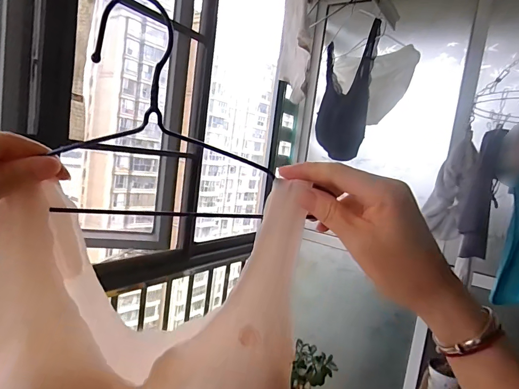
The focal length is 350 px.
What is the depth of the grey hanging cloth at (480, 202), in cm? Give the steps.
Edges: (496, 128), (468, 258)
Real size ≈ 32.6 cm
Apparent size = √((496 - 468)² + (258 - 128)²) = 133 px
Distance from the camera = focal length × real size / apparent size = 350 × 32.6 / 133 = 85.8 cm
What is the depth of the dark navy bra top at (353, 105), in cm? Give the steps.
Edges: (375, 18), (353, 159)
Real size ≈ 42.1 cm
Apparent size = √((375 - 353)² + (159 - 18)²) = 143 px
Distance from the camera = focal length × real size / apparent size = 350 × 42.1 / 143 = 103.0 cm
